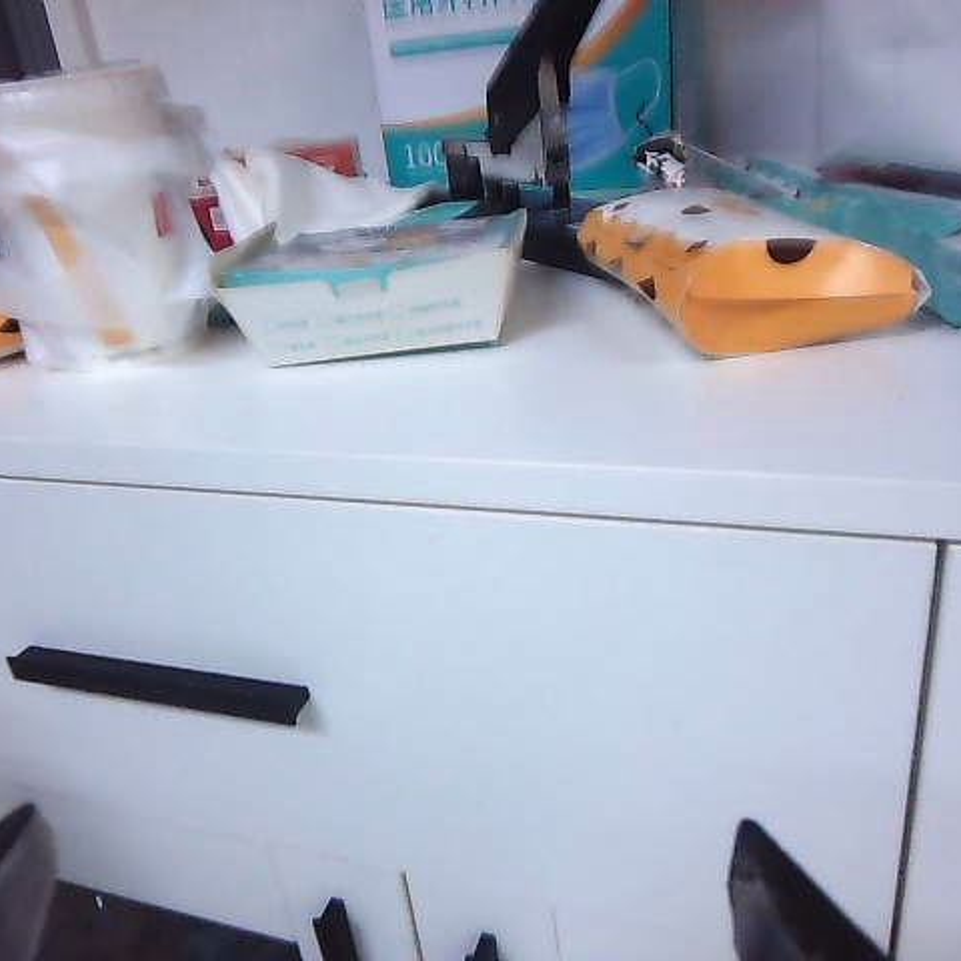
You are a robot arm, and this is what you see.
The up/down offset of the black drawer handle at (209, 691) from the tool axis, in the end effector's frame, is 19.2 cm down.
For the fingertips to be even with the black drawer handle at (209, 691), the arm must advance 21.2 cm.
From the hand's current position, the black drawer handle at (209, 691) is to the left.
